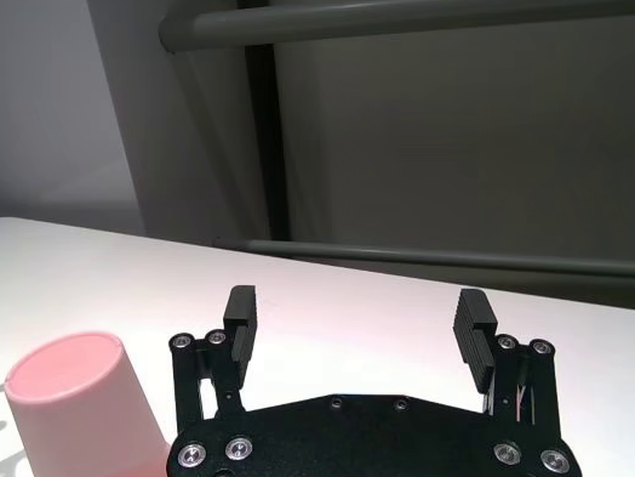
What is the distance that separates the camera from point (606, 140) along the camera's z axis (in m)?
0.764

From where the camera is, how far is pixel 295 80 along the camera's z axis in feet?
2.966

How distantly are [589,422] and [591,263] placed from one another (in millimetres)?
462

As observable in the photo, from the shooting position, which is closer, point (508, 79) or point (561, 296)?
point (508, 79)

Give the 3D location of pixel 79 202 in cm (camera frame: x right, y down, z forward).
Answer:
(-35.0, -5.4, 70.5)

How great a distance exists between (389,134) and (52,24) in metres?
0.544

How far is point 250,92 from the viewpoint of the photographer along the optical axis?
0.956 m

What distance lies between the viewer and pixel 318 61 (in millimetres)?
861

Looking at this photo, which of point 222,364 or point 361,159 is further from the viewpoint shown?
point 361,159

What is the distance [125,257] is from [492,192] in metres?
0.629

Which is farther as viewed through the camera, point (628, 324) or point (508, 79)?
point (508, 79)

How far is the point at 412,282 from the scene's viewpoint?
1.418ft

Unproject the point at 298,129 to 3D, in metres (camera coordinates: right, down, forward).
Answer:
(-0.037, -0.214, 0.940)

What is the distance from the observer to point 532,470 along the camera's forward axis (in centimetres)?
10.0

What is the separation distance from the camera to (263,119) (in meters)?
0.985

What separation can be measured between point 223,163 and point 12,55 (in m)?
0.350

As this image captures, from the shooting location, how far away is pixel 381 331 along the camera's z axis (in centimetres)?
36.9

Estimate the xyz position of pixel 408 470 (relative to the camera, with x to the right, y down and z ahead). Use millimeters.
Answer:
(19, 49, 99)

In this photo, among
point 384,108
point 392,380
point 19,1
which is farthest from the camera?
point 384,108

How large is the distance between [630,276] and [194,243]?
65.8 cm

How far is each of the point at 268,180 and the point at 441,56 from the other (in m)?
0.435

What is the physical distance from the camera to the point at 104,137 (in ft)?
2.087

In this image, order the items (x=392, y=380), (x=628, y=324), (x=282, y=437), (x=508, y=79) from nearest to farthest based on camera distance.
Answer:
1. (x=282, y=437)
2. (x=392, y=380)
3. (x=628, y=324)
4. (x=508, y=79)
